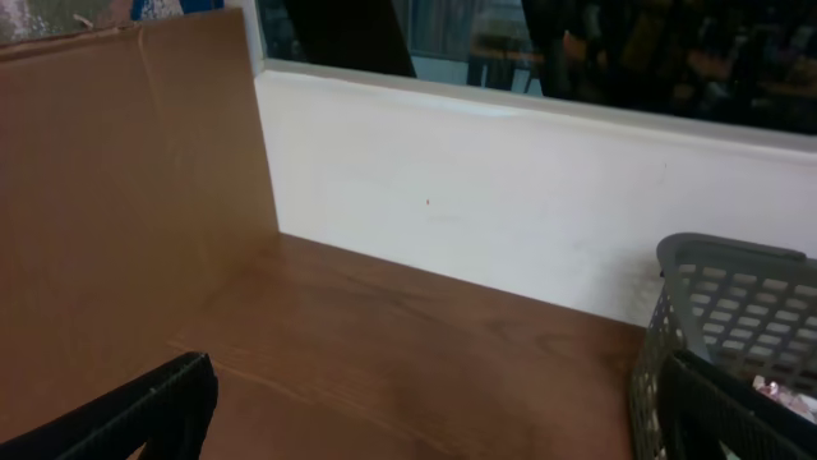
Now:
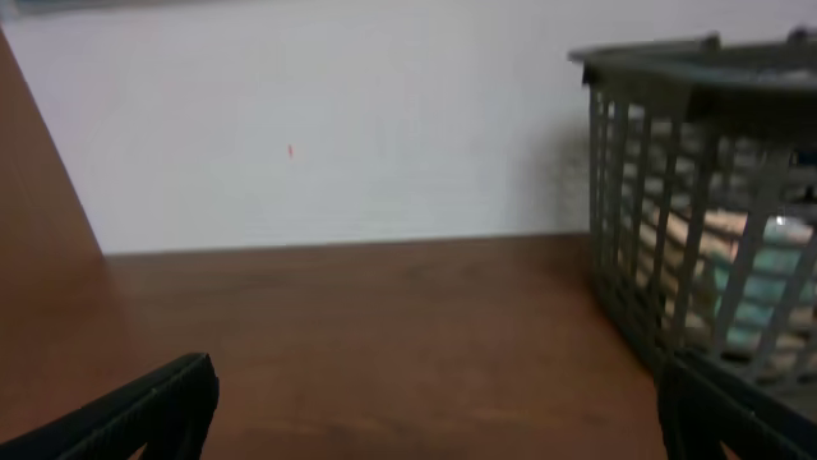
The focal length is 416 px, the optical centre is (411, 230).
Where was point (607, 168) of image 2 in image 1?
[657, 339]
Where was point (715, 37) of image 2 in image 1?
[800, 258]
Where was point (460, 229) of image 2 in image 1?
[543, 295]
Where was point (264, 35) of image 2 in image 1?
[431, 126]
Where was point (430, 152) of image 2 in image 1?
[536, 238]
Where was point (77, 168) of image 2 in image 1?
[276, 173]
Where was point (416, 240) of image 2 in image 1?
[505, 293]
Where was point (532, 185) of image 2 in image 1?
[613, 284]
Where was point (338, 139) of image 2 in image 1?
[466, 209]
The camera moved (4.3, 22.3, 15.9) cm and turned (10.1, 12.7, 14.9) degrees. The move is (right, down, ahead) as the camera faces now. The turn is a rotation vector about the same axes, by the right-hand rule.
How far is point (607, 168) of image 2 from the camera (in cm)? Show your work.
Match in image 1: (657, 339)
Lens distortion: small
Without the rotation = (657, 339) rotated by (-10.1, -12.7, -14.9) degrees = (581, 352)
Parallax in y = 352 - 168 = 184 px
Pixels from centre = 352 - 230 = 122 px
Depth = (focal length × move down - pixels from centre × move ahead) / parallax = (416 × 22.3 - 122 × 15.9) / 184 = (9276.8 - 1939.8) / 184 = 7337 / 184 = 39.9 cm
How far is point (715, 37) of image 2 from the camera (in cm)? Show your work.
Match in image 1: (800, 258)
Lens distortion: small
Without the rotation = (800, 258) rotated by (-10.1, -12.7, -14.9) degrees = (661, 246)
Parallax in y = 246 - 37 = 209 px
Pixels from centre = 246 - 230 = 16 px
Depth = (focal length × move down - pixels from centre × move ahead) / parallax = (416 × 22.3 - 16 × 15.9) / 209 = (9276.8 - 254.4) / 209 = 9022.4 / 209 = 43.2 cm
